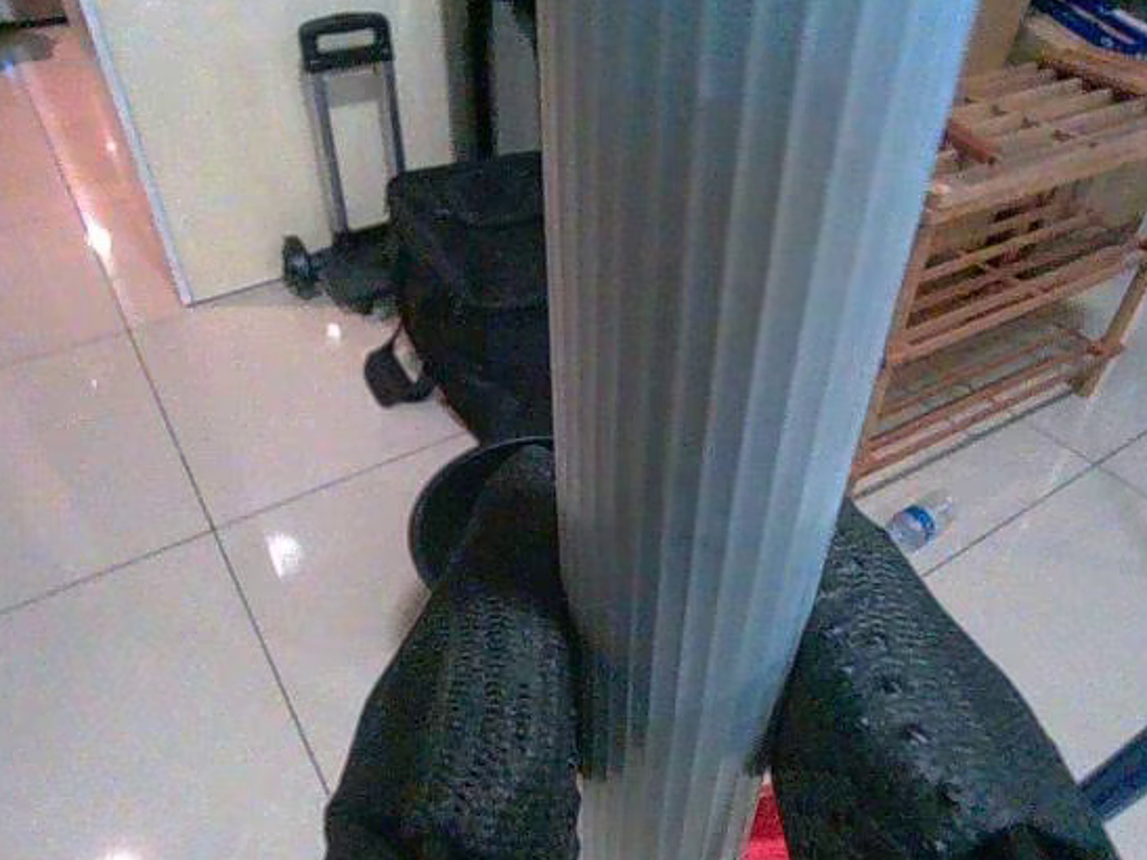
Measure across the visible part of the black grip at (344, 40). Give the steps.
True span ≈ 13.9 cm
Edge pixels: (300, 47), (389, 34)
Span in the image = √((389 - 300)² + (47 - 34)²) = 90 px
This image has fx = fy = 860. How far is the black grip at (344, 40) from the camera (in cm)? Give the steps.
Distance from the camera = focal length · true span / span in the image = 860 · 13.9 / 90 = 132.8 cm
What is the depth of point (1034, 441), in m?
1.207
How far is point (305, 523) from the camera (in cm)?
107.1
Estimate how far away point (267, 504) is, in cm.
109.1
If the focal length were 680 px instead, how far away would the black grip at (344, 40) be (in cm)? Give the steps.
Distance from the camera = focal length · true span / span in the image = 680 · 13.9 / 90 = 105.0 cm
